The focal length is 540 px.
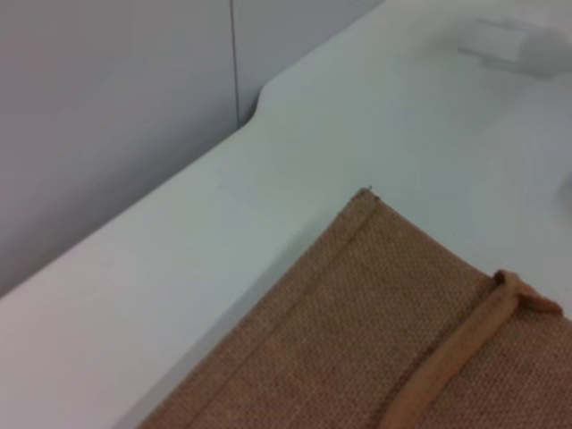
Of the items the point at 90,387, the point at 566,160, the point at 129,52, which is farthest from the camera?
the point at 566,160

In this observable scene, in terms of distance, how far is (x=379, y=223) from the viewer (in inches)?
12.60

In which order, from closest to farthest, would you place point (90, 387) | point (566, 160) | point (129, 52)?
point (90, 387)
point (129, 52)
point (566, 160)

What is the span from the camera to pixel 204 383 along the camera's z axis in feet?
0.85

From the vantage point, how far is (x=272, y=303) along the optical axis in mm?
288

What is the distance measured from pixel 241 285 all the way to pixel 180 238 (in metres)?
0.05

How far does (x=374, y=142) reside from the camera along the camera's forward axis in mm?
405

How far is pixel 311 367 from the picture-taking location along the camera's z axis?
0.875 ft

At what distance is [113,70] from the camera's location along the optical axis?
1.057ft

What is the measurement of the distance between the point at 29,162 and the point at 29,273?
79 mm

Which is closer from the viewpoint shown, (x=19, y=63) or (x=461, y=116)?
(x=19, y=63)

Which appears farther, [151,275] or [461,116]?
[461,116]

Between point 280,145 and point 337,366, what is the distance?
188 mm

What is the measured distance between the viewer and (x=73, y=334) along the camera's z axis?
0.29 metres

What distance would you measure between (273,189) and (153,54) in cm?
11.5

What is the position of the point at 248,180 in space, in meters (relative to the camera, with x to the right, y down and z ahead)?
(-0.022, -0.026, 0.377)

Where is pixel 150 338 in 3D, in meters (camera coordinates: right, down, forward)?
(-0.069, 0.065, 0.292)

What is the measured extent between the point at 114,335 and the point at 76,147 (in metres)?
0.12

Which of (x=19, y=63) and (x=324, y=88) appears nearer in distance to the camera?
(x=19, y=63)

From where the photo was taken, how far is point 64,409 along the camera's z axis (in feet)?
0.87

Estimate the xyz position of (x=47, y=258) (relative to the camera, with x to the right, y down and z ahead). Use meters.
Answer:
(-0.148, 0.027, 0.351)

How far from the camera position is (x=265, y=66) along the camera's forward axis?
444 mm

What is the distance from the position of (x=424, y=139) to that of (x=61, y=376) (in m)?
0.29
